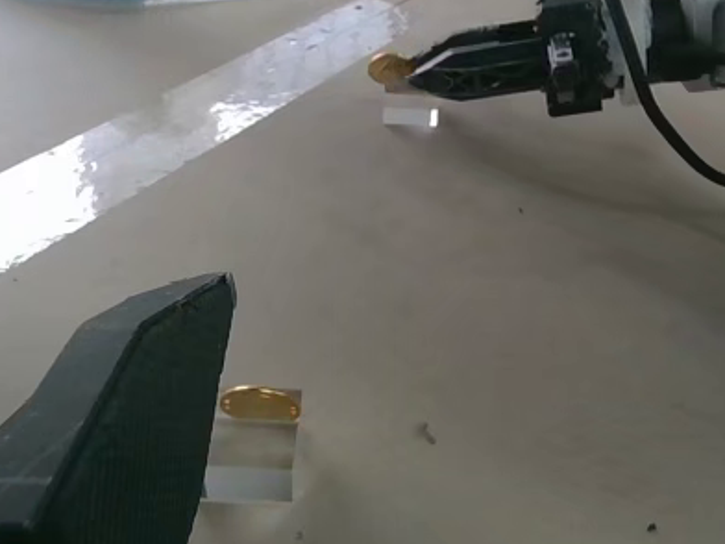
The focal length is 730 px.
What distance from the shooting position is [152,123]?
0.386 meters

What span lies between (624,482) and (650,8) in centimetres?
21.4

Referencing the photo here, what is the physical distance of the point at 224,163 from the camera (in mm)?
359

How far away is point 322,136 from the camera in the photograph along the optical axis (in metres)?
0.383

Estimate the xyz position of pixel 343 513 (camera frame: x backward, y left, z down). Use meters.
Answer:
(-0.217, 0.005, 0.071)

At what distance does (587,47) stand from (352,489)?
225 mm

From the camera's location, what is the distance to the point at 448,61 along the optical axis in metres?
0.366

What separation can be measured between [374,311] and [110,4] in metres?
0.337

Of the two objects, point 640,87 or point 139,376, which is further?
point 640,87

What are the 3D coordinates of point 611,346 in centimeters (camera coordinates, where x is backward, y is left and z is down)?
(-27.4, -9.5, 2.9)

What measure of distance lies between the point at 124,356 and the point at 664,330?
0.828ft

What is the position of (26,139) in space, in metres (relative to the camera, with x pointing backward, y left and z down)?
(-0.368, 0.163, -0.065)

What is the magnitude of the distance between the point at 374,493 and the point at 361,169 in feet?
0.599

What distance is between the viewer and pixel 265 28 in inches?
19.02

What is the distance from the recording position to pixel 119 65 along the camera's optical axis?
43.4 cm

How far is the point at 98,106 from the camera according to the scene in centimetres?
39.5

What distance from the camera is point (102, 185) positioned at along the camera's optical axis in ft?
1.118

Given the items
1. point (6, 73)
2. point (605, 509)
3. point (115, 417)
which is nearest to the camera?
point (115, 417)

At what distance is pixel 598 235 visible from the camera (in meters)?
0.328

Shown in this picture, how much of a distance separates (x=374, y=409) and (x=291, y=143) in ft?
0.579

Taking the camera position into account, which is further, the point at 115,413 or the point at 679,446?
the point at 679,446

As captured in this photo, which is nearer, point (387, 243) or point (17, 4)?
point (387, 243)

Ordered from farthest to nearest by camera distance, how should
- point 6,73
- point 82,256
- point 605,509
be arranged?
point 6,73
point 82,256
point 605,509
